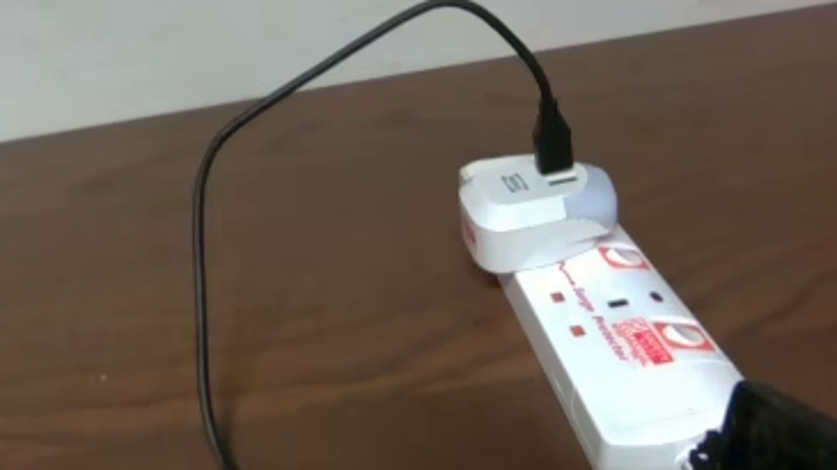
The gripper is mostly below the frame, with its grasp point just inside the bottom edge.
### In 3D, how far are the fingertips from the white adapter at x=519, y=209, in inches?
10.0

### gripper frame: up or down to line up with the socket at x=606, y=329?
down

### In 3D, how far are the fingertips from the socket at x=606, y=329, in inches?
9.2

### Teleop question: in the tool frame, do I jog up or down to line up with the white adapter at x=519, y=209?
down

